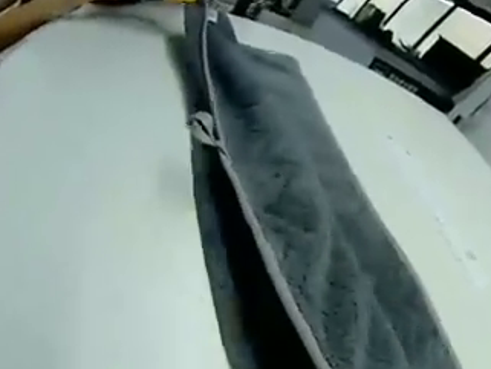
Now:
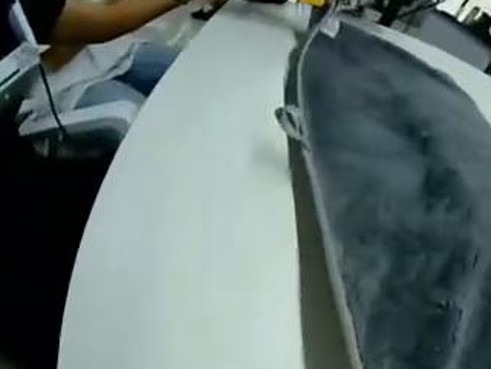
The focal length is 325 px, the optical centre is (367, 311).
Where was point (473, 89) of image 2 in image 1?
[311, 69]
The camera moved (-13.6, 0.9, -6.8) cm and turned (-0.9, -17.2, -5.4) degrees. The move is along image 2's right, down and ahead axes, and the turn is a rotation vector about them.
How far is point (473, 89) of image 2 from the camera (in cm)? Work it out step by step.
Same point in image 1: (311, 69)
Lens distortion: too large to triangulate
Depth ≈ 52.0 cm
